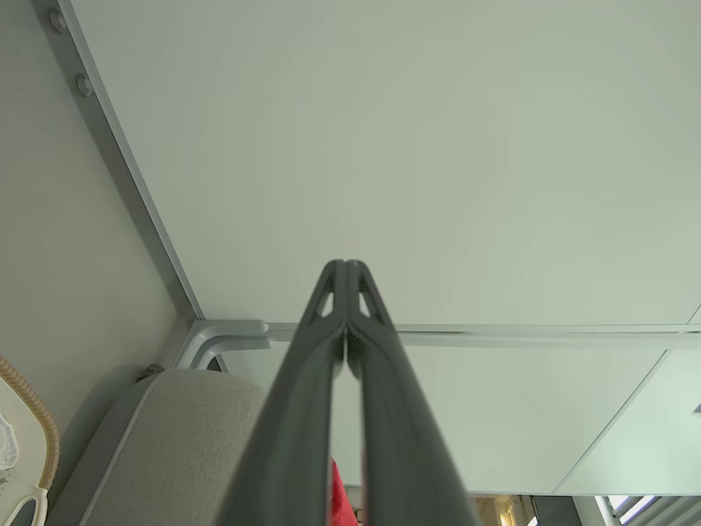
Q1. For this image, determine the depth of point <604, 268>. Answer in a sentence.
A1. The distance from the camera to point <604, 268> is 714 mm.

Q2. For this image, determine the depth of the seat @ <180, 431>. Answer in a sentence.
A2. The distance from the camera to the seat @ <180, 431> is 593 mm.

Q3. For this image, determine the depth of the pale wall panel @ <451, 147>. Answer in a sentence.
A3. The distance from the camera to the pale wall panel @ <451, 147> is 604 mm.

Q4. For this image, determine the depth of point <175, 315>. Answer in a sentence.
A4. The distance from the camera to point <175, 315> is 908 mm.

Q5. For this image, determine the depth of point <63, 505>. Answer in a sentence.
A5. The distance from the camera to point <63, 505> is 518 mm.

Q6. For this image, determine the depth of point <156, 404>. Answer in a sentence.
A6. The distance from the camera to point <156, 404> is 648 mm.

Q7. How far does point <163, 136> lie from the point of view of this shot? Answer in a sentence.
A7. Along the camera's viewing axis, point <163, 136> is 614 mm out.

